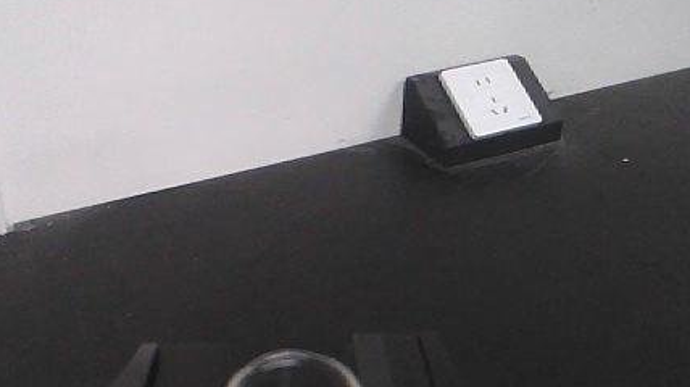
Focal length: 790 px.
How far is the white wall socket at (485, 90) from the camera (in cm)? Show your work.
Physical span ≈ 8.3 cm
Endpoints: (471, 65), (508, 130)
Span in the image = √((508 − 471)² + (130 − 65)²) = 75 px
Distance from the camera = focal length × physical span / span in the image = 790 × 8.3 / 75 = 87.4 cm
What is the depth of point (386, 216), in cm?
73.2
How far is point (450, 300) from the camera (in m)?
0.624
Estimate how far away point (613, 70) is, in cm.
96.9
